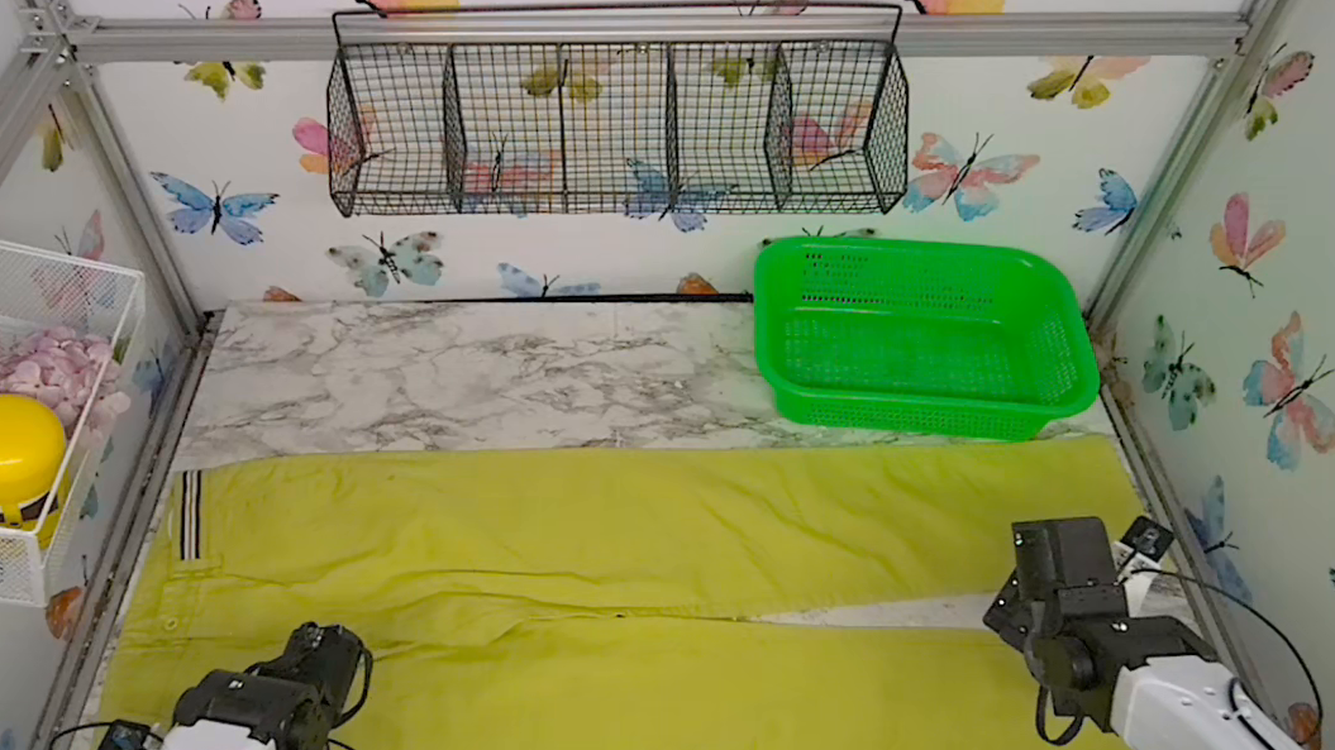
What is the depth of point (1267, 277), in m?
0.966
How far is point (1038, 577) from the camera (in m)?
0.705
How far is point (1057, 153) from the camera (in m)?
1.064
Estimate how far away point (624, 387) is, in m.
1.168
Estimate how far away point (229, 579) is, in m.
0.969
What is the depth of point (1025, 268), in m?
1.165
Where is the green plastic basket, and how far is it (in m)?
(926, 338), 1.215 m
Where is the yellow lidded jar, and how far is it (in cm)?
(3, 455), 64.2 cm
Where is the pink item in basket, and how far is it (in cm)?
(79, 373), 70.1 cm
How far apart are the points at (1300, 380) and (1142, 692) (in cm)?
51.8
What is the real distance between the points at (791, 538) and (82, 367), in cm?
68.9
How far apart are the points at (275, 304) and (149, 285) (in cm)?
15.1
